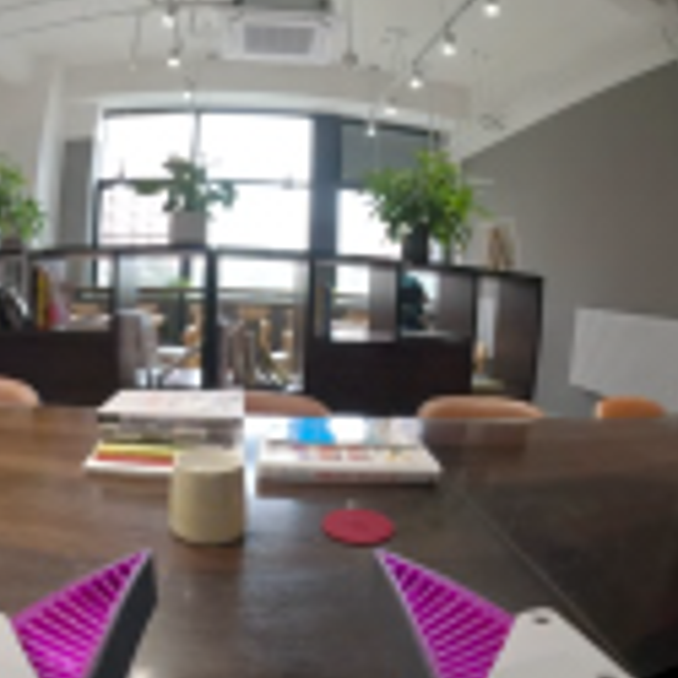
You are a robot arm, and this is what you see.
[request] Need depth of the table seen at (246, 593) from the camera. Measure in meters. Tell me briefly.
[reply] The camera is 0.39 metres from the table seen at (246, 593).
[request] Has the spot at pixel (78, 170) got more than 10 metres of space between it and the camera? Write 1 for yes and 0 for no.
[reply] 0
[request] Distance of the cup seen at (208, 490) from the lens, in meters? Tell me briefly.
[reply] The camera is 0.46 metres from the cup seen at (208, 490).
